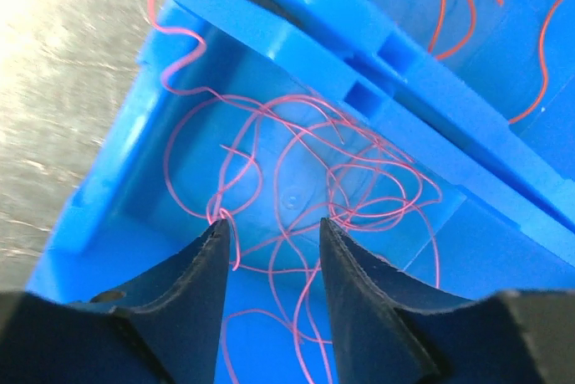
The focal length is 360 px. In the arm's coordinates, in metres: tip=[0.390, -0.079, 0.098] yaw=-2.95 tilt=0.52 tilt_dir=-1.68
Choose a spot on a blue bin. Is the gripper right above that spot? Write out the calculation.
Blue bin: at (509, 247)
Going straight down, the gripper lands at: (252, 162)
Gap right in the picture: about 0.148 m
Gap up in the picture: about -0.045 m
Picture right, in the arm's axes = (cos(yaw), sin(yaw)) = (cos(-2.95), sin(-2.95)) = (-0.982, -0.190)
Picture up, in the arm's axes = (-sin(yaw), cos(yaw)) = (0.190, -0.982)
Move = gap right * picture right + gap up * picture up = 0.148 * (-0.982, -0.190) + (-0.045) * (0.190, -0.982) = (-0.154, 0.016) m
New position = tip + move = (0.390, -0.079) + (-0.154, 0.016) = (0.236, -0.063) m
Length of the move = sqrt((-0.154)^2 + 0.016^2) = 0.155 m
Lined up (within 0.02 m)? 0.155 >= 0.02, so no
